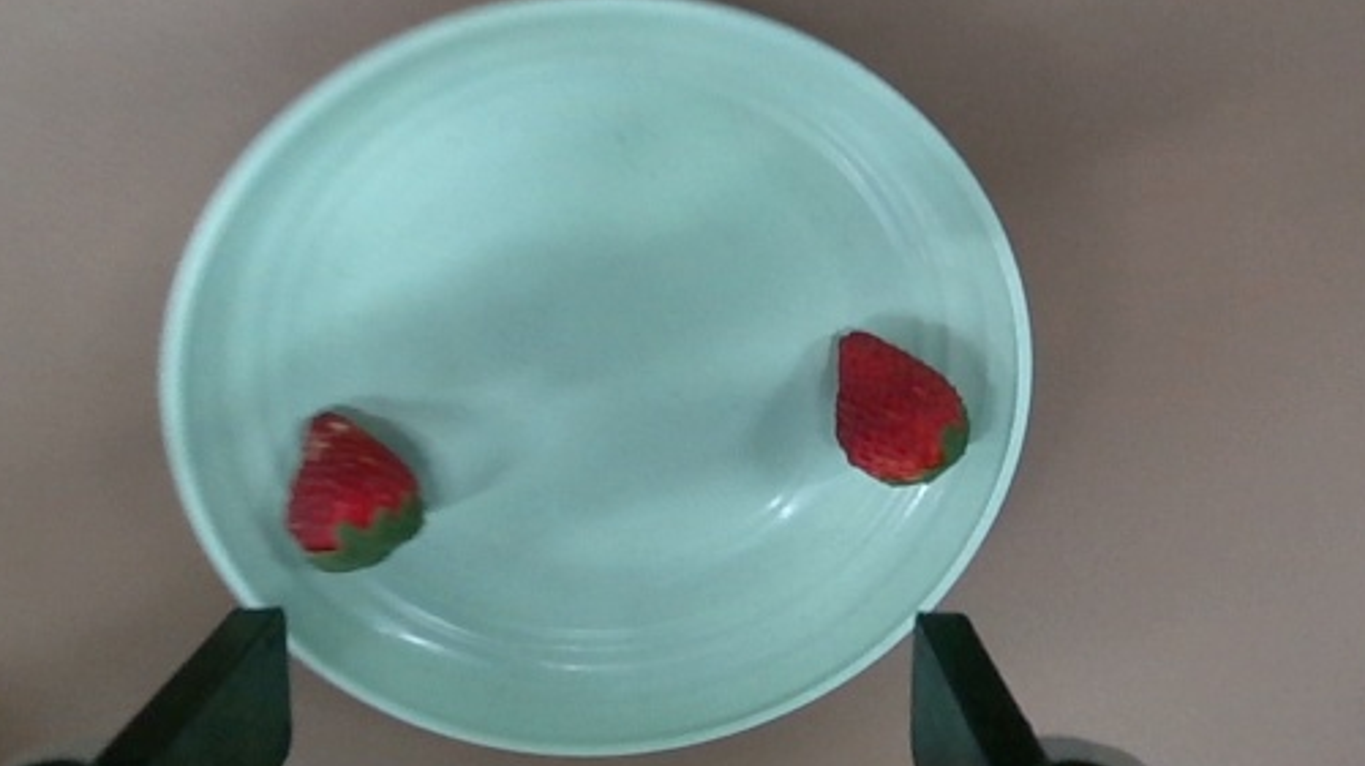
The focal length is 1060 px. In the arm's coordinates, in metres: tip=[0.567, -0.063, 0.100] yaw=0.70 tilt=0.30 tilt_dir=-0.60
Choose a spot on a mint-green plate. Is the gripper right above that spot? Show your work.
Mint-green plate: pixel (568, 235)
Spot straight below the gripper: (591, 336)
Error right in the image: about -0.005 m
Error up in the image: about 0.027 m
Image right, in the arm's axes = (cos(yaw), sin(yaw)) = (cos(0.70), sin(0.70)) = (0.765, 0.644)
Image up, in the arm's axes = (-sin(yaw), cos(yaw)) = (-0.644, 0.765)
Move = error right * image right + error up * image up = -0.005 * (0.765, 0.644) + 0.027 * (-0.644, 0.765) = (-0.021, 0.017) m
New position = tip + move = (0.567, -0.063) + (-0.021, 0.017) = (0.546, -0.046) m
Length of the move = sqrt((-0.021)^2 + 0.017^2) = 0.027 m
Lined up (within 0.02 m)? 0.027 >= 0.02, so no
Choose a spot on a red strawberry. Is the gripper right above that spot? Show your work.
Red strawberry: pixel (900, 412)
Spot straight below the gripper: (591, 336)
Error right in the image: about 0.069 m
Error up in the image: about -0.010 m
Image right, in the arm's axes = (cos(yaw), sin(yaw)) = (cos(0.70), sin(0.70)) = (0.765, 0.644)
Image up, in the arm's axes = (-sin(yaw), cos(yaw)) = (-0.644, 0.765)
Move = error right * image right + error up * image up = 0.069 * (0.765, 0.644) + (-0.010) * (-0.644, 0.765) = (0.059, 0.037) m
New position = tip + move = (0.567, -0.063) + (0.059, 0.037) = (0.626, -0.026) m
Length of the move = sqrt(0.059^2 + 0.037^2) = 0.070 m
Lined up (within 0.02 m)? 0.070 >= 0.02, so no
